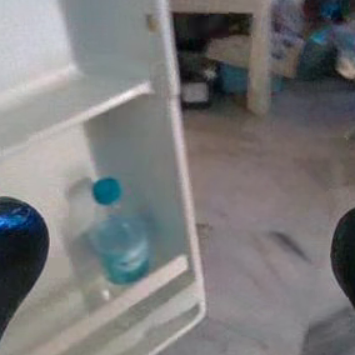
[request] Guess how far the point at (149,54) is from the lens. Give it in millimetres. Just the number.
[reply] 464
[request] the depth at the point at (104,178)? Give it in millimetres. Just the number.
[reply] 574
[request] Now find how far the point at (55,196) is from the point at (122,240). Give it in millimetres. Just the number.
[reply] 92
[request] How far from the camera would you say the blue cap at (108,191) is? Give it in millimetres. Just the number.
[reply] 548
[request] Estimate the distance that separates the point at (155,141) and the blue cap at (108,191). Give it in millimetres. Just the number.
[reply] 78
